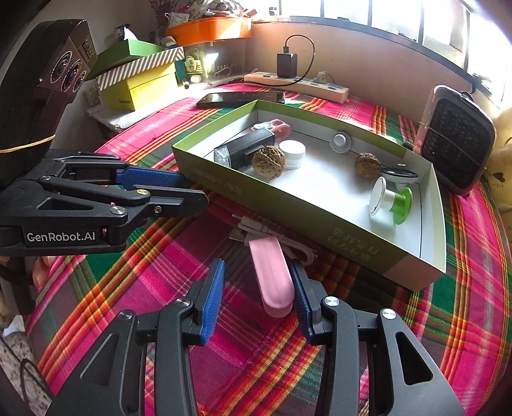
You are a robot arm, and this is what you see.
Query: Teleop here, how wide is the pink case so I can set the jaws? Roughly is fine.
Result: about 2 cm
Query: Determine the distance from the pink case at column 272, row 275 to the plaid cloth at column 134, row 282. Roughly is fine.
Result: about 10 cm
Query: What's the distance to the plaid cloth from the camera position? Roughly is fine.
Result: about 12 cm
